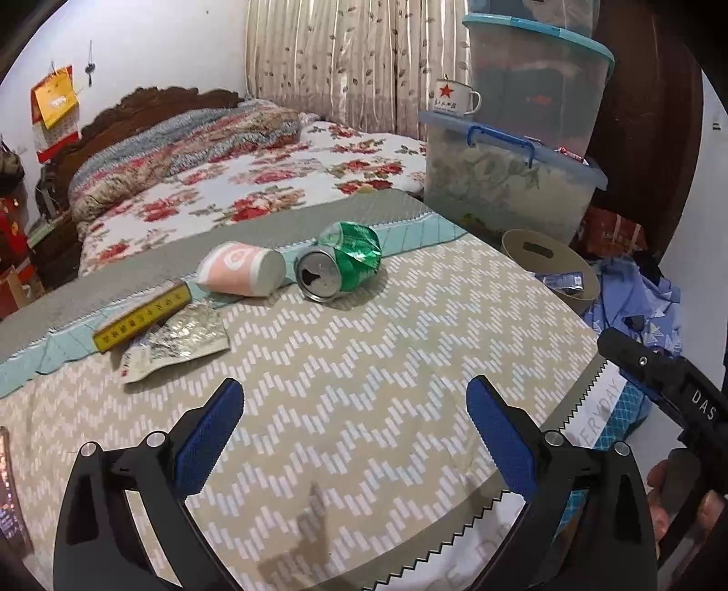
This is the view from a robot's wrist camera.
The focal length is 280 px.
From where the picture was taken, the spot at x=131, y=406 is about 0.180m away.
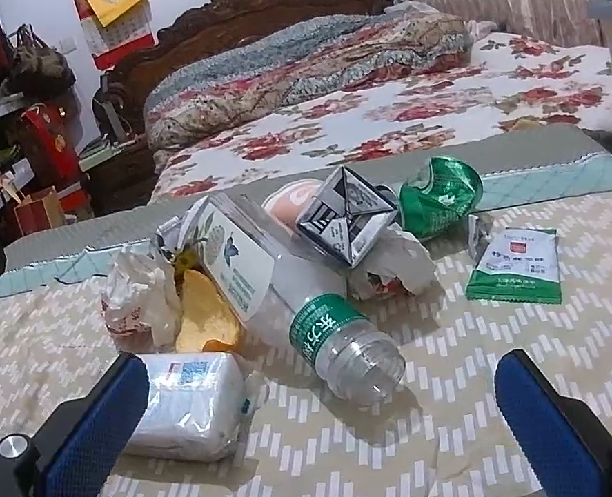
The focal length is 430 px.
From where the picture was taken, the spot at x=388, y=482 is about 0.181m away.
